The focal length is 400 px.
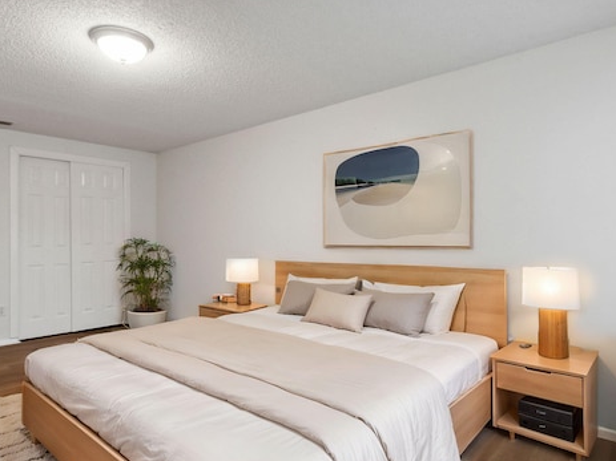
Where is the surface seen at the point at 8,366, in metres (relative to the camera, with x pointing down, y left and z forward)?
(1.31, 2.90, 3.96)

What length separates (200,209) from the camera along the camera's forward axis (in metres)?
5.31

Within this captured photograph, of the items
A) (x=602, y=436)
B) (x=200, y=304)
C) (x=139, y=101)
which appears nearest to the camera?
(x=602, y=436)

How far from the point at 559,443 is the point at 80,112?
4.73m

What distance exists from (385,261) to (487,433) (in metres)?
1.47

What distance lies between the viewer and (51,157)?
5032 mm

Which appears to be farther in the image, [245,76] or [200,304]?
[200,304]

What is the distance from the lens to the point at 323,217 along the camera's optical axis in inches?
154

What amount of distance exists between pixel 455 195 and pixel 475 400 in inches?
57.3

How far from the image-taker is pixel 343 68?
3026 mm

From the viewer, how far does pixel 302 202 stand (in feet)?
13.5

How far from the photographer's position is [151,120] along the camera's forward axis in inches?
170

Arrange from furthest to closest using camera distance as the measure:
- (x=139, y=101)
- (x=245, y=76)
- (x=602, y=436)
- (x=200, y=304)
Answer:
(x=200, y=304) → (x=139, y=101) → (x=245, y=76) → (x=602, y=436)

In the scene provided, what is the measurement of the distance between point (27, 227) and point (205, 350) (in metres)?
3.83

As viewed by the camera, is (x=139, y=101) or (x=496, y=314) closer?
(x=496, y=314)

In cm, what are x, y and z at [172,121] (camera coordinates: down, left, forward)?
(-118, 147, 438)

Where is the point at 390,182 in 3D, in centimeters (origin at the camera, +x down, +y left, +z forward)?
(-41, -70, 343)

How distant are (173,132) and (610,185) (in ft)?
14.1

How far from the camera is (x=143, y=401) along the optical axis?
5.70ft

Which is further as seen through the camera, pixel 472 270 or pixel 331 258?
pixel 331 258

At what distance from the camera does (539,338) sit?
2456mm

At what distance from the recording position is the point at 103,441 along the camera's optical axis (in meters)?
1.77

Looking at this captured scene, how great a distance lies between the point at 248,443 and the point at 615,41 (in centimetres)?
299
